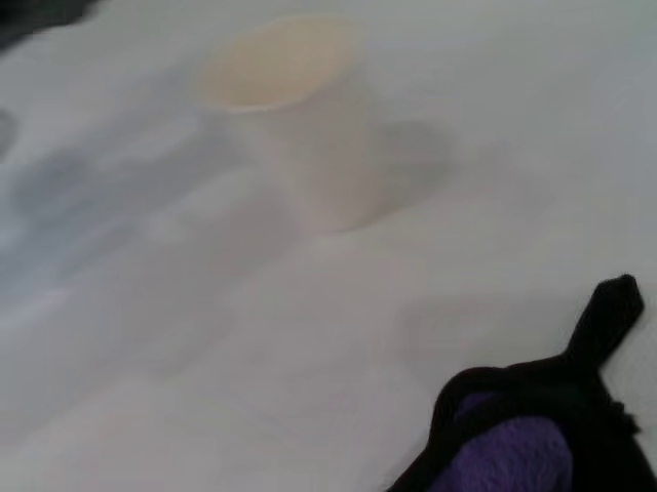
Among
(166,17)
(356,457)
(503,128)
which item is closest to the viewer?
(356,457)

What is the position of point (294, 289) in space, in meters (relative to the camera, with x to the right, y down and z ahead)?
(-0.020, 0.020, 0.298)

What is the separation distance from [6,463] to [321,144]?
19.7 centimetres

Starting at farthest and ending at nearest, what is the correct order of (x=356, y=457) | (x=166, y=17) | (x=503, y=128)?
(x=166, y=17)
(x=503, y=128)
(x=356, y=457)

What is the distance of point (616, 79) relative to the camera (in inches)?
13.41

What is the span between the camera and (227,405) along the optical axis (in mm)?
264

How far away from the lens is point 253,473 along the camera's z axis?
24.1cm

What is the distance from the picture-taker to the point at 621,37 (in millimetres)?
365

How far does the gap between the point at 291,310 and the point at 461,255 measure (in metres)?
0.083

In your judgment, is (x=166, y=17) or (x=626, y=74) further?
(x=166, y=17)

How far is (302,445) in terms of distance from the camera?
243 mm

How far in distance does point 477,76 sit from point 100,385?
0.884ft

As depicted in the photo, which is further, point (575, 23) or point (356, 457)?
point (575, 23)

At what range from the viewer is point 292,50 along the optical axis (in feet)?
0.940

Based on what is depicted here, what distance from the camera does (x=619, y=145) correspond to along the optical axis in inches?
12.10

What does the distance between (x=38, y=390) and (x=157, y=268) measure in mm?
81

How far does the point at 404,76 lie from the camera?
393 mm

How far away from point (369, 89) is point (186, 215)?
140 mm

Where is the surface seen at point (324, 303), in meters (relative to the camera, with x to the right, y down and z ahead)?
(-0.005, 0.026, 0.287)

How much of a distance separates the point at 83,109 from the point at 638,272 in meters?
0.400

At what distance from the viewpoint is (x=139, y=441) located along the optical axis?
0.868ft

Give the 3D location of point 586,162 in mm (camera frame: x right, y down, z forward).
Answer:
(122, -41, 305)

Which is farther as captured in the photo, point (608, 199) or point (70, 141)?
point (70, 141)
